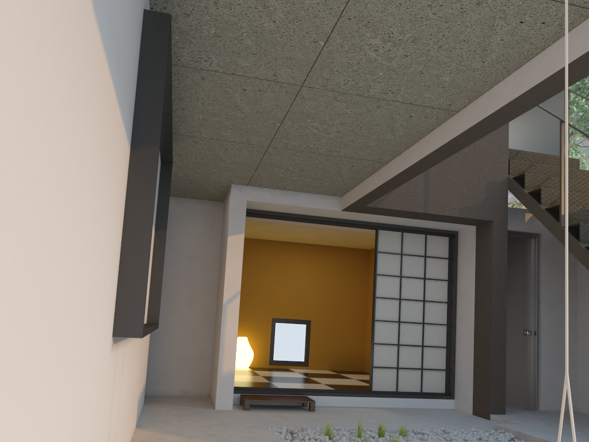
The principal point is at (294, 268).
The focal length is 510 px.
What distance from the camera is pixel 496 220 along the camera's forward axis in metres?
5.33

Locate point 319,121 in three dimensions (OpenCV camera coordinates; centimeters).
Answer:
(17, -98, 337)

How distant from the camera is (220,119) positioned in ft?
11.3

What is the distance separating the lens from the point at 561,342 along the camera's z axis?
18.8ft

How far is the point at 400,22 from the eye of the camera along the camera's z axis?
2.24 meters

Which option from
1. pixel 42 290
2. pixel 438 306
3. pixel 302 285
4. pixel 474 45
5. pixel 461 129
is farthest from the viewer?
pixel 302 285

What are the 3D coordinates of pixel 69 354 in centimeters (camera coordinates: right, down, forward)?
(-49, 19, 111)

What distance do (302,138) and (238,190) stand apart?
1.49m

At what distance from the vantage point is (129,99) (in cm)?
178

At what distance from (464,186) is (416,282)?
1.25 m

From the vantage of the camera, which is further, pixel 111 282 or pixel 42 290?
pixel 111 282

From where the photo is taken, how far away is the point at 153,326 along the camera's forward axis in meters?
2.81

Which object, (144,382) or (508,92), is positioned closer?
(508,92)

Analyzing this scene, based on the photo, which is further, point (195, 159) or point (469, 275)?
point (469, 275)

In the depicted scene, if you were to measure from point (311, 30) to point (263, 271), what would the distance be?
19.8ft

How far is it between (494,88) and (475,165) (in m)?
2.71

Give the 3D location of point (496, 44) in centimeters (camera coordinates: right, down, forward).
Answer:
(94, -104, 236)

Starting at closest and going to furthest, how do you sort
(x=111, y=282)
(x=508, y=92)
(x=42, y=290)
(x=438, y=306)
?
(x=42, y=290)
(x=111, y=282)
(x=508, y=92)
(x=438, y=306)

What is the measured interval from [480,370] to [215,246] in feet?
10.4

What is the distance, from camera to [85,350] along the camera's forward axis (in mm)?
1308

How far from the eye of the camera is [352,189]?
4.94 m

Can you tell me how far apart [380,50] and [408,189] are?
9.08 feet

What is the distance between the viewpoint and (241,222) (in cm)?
502
